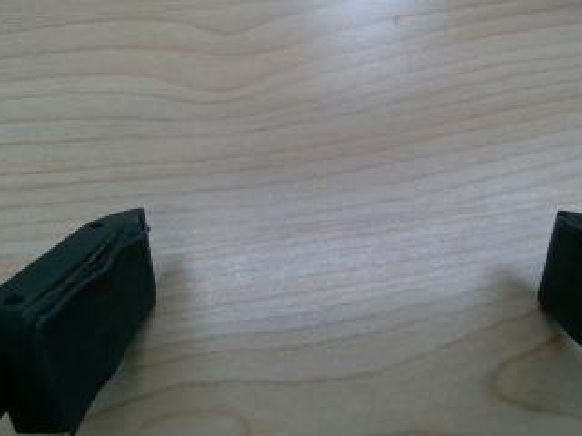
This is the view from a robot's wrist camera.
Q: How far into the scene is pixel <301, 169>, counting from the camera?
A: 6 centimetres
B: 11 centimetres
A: B
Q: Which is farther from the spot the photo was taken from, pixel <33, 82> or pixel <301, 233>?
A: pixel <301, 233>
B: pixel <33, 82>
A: B
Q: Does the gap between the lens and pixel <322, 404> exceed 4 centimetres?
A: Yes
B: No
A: A
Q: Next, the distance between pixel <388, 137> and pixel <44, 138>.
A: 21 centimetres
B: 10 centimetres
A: B
